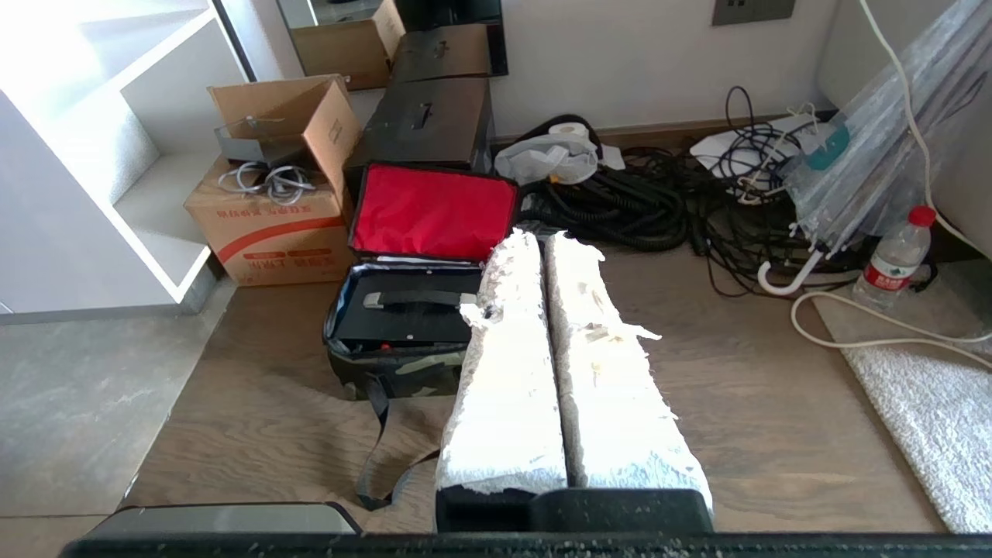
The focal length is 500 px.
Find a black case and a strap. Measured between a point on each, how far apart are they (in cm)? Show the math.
Black case: at (397, 334), depth ≈ 79.7 cm
Strap: at (373, 502), depth ≈ 75.1 cm
Gap across the image ≈ 24.9 cm
Depth gap = 79.7 - 75.1 = 4.6 cm
Straight-line distance = sqrt(gap across the image^2 + depth gap^2) = sqrt(24.9^2 + 4.6^2) = 25.3 cm
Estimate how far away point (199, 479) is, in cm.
81.5
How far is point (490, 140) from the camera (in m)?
1.244
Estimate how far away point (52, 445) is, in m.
0.891
